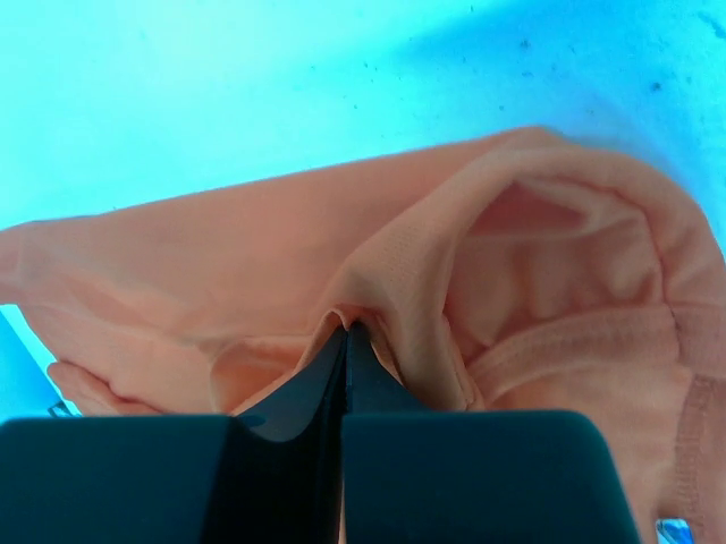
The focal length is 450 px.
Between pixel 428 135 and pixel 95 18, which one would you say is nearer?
pixel 428 135

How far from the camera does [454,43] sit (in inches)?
4.05

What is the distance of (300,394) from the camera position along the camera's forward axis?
8.8 centimetres

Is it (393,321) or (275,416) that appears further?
(393,321)

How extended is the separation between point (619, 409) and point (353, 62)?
0.118m

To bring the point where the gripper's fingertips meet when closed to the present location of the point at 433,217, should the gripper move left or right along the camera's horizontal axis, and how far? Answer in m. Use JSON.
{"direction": "right", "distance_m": 0.022}

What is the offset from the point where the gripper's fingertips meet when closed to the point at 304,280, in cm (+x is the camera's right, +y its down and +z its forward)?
(-1.8, -1.8, 2.2)

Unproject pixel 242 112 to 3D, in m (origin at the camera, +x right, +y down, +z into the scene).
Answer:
(-0.042, -0.056, 0.152)

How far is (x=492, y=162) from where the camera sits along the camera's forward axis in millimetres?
100

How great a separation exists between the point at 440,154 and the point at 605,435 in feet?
0.298

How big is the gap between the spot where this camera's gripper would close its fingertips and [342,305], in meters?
0.010

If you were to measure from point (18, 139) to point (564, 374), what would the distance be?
0.324 metres

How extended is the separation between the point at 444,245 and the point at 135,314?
0.235m

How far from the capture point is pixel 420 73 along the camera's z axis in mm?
111

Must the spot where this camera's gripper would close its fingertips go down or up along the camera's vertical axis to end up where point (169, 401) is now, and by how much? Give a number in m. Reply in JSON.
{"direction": "down", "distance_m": 0.071}

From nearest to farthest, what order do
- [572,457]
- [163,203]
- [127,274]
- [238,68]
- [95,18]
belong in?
[572,457] < [238,68] < [95,18] < [163,203] < [127,274]

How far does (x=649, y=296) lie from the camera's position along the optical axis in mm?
98

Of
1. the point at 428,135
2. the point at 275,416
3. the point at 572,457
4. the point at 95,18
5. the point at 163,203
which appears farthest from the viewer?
the point at 163,203

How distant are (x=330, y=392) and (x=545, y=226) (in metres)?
0.062

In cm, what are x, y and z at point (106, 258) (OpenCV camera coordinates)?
(-15.5, -1.0, 26.5)

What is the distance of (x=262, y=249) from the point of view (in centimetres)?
17.8

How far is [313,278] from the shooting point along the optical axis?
0.549 ft

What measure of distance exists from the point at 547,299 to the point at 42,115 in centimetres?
26.7

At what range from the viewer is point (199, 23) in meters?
0.144

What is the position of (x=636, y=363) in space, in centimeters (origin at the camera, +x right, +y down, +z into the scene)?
(6.3, 2.0, 10.3)

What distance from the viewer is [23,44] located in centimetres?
21.2

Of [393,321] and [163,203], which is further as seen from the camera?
[163,203]
